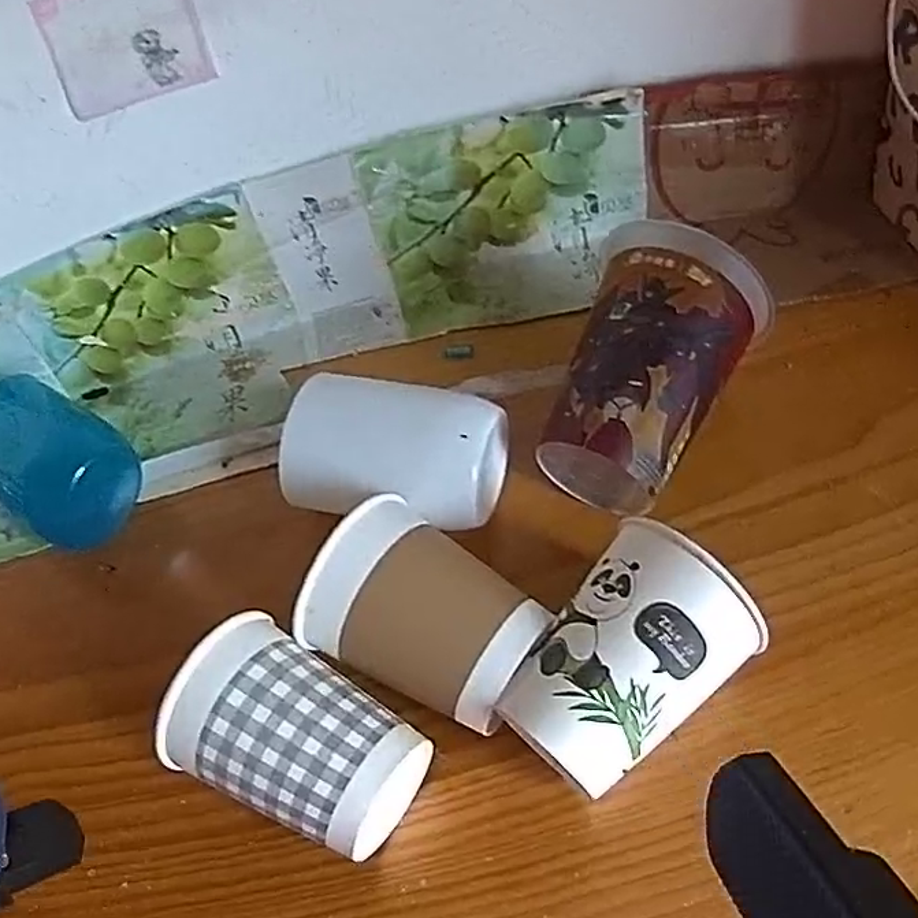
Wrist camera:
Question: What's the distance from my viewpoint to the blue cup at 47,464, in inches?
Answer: About 15.6 in.

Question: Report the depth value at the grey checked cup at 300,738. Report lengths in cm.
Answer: 27.9 cm from the camera.

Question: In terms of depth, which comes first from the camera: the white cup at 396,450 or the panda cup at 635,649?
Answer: That's the panda cup.

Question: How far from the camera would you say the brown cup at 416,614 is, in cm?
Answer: Approximately 29.6 cm.

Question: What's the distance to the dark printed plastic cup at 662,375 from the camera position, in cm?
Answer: Looks like 32.1 cm.

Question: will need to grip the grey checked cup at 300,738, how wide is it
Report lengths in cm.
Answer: I'd say 5.7 cm.

